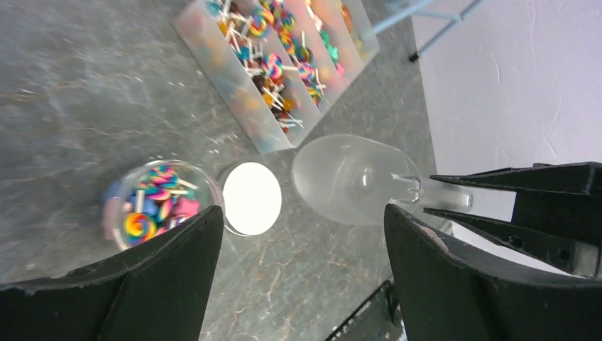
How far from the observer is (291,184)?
1.339ft

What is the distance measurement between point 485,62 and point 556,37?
134 millimetres

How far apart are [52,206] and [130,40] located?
154 millimetres

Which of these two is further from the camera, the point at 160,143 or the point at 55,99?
the point at 160,143

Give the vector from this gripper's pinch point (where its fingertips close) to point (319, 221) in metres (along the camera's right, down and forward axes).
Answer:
(0.022, 0.053, 0.296)

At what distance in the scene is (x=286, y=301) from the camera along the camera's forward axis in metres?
0.385

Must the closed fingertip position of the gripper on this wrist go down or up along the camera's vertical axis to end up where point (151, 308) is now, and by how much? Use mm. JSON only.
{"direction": "down", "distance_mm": 17}

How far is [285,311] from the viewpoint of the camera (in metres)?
0.381

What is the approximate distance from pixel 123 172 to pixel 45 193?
2.13 inches

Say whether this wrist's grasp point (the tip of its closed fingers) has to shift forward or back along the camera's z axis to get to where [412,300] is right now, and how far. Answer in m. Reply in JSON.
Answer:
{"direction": "back", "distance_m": 0.043}

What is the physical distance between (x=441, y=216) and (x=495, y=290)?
226mm

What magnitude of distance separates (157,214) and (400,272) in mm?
198

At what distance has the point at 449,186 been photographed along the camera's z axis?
0.899ft

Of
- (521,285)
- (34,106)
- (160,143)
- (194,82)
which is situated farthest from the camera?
(194,82)

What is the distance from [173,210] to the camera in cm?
25.6

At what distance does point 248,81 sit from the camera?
11.89 inches

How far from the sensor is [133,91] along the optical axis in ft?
0.891

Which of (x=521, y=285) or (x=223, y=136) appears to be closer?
(x=521, y=285)

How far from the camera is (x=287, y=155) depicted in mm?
408

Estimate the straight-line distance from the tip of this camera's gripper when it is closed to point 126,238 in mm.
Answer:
147

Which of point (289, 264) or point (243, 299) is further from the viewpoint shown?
point (289, 264)

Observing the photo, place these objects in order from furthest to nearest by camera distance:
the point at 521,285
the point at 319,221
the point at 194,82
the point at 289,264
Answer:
the point at 319,221 → the point at 289,264 → the point at 194,82 → the point at 521,285

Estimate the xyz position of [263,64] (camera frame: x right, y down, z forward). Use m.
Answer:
(-0.048, -0.121, 0.346)

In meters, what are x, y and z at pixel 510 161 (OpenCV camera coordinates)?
(0.495, -0.024, 0.735)

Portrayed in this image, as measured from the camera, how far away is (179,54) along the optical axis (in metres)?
0.307

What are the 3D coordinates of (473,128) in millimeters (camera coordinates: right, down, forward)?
(423, -108, 771)

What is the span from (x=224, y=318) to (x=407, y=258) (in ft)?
0.886
